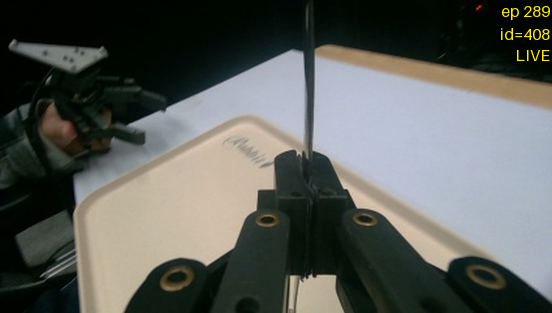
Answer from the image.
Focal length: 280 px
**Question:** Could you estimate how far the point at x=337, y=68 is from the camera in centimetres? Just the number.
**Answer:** 53.0

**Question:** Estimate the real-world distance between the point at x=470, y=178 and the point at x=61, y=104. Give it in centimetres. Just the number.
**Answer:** 47.8

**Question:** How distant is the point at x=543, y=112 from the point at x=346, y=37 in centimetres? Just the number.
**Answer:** 126.6

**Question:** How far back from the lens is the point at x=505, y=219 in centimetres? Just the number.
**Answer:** 23.1

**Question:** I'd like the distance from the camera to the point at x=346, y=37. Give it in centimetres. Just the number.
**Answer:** 145.0

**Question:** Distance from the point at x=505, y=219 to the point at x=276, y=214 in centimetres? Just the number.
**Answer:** 24.9

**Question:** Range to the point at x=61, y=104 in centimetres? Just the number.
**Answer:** 36.0

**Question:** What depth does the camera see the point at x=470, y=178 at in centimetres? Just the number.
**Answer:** 27.1

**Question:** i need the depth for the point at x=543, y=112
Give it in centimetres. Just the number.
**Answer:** 31.8

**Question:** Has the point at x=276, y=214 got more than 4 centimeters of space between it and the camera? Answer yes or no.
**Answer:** Yes

